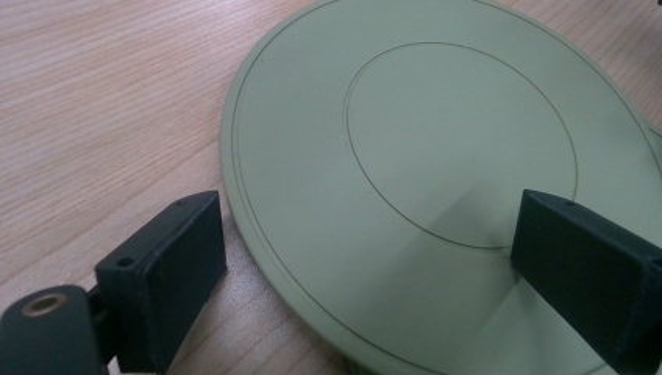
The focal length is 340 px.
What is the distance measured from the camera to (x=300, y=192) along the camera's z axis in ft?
0.329

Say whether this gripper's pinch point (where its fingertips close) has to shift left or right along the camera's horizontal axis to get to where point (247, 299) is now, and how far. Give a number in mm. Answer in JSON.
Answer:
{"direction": "left", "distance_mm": 33}

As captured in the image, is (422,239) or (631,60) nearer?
(422,239)

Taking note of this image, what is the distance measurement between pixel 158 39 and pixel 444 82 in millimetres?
108

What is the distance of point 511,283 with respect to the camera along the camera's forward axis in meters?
0.087

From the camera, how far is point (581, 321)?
7.0 centimetres

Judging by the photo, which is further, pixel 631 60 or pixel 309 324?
pixel 631 60

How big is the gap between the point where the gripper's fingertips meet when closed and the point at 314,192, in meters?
0.021

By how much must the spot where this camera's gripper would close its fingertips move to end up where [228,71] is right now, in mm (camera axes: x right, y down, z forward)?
(-48, -52, 15)

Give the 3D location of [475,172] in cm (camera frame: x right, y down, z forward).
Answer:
(4.3, -0.4, 10.0)

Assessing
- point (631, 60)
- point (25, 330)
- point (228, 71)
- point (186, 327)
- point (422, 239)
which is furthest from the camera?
point (631, 60)

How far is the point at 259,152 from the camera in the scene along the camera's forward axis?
0.310 ft

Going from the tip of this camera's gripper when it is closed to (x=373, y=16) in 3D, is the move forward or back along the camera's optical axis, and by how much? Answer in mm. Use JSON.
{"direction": "forward", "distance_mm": 18}

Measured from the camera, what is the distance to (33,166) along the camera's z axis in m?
0.101

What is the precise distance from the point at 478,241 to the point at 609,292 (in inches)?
1.26

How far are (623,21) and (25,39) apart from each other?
11.13 inches

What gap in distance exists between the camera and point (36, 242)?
0.305 feet

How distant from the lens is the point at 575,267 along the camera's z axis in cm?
7.0

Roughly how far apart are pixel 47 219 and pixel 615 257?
138 mm

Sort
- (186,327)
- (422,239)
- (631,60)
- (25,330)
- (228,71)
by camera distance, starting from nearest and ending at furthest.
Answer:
(25,330) → (186,327) → (422,239) → (228,71) → (631,60)

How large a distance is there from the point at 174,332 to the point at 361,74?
0.291 ft

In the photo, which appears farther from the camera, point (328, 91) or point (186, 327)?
point (328, 91)

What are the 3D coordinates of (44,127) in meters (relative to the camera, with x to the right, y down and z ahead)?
(-0.091, -0.019, 0.107)

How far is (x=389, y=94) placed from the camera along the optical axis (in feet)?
0.354

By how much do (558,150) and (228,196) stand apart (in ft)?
0.374

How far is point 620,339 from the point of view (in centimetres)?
6.2

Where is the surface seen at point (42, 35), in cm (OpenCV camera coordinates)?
(-10.4, -5.5, 12.1)
